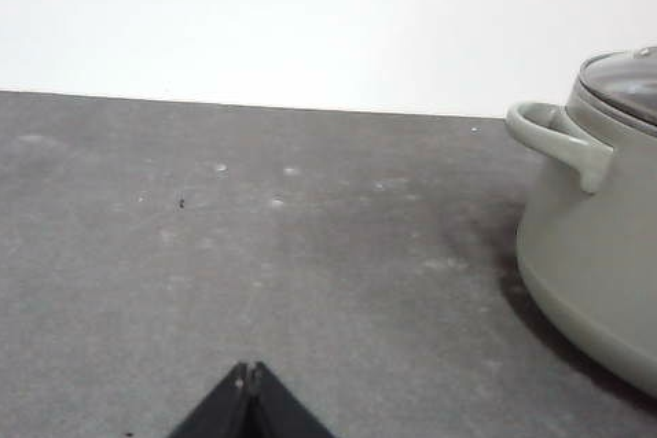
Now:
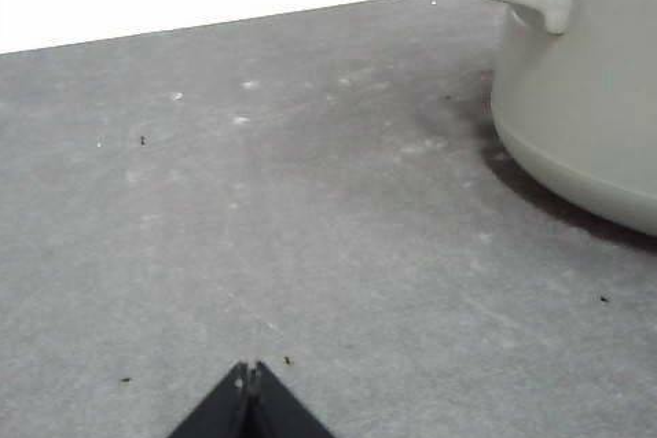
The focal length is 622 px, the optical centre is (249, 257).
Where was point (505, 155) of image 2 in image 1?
[522, 289]
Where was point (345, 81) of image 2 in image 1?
[380, 186]
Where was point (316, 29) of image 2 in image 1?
[360, 131]
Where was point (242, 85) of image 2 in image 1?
[283, 170]
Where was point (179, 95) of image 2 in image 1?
[223, 167]
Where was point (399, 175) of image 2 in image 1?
[419, 286]
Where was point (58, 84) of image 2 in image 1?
[111, 134]
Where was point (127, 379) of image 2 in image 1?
[130, 434]
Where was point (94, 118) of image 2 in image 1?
[139, 173]
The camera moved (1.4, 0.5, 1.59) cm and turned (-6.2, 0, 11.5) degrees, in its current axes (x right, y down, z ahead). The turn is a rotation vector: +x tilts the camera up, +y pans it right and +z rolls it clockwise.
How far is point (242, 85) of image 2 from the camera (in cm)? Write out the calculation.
In image 1: (283, 170)
Lens distortion: small
Corrected for the turn = (283, 170) rotated by (6.2, 0, -11.5) degrees = (258, 95)
Shift in x = 258 - 242 = 16 px
Pixels from centre = 258 - 249 = 9 px
Depth = (focal length · move right - pixels from centre · move ahead) / shift = (622 · 1.4 - 9 · 1.59) / 16 = (870.8 - 14.31) / 16 = 856.49 / 16 = 53.5 cm
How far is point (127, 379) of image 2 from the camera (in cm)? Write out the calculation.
In image 1: (130, 434)
Lens distortion: small
Corrected for the turn = (130, 434) rotated by (6.2, 0, -11.5) degrees = (163, 383)
Shift in x = 163 - 127 = 36 px
Pixels from centre = 163 - 249 = -86 px
Depth = (focal length · move right - pixels from centre · move ahead) / shift = (622 · 1.4 - (-86) · 1.59) / 36 = (870.8 - (-136.74)) / 36 = 1007.54 / 36 = 28.0 cm
